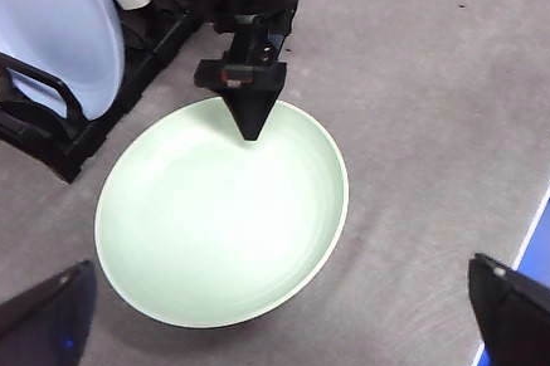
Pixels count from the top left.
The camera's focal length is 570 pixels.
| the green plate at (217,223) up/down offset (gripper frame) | Down: 0.136m |
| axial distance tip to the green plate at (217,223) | 0.306m |
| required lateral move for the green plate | Left |
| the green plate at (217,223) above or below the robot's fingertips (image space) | Above |
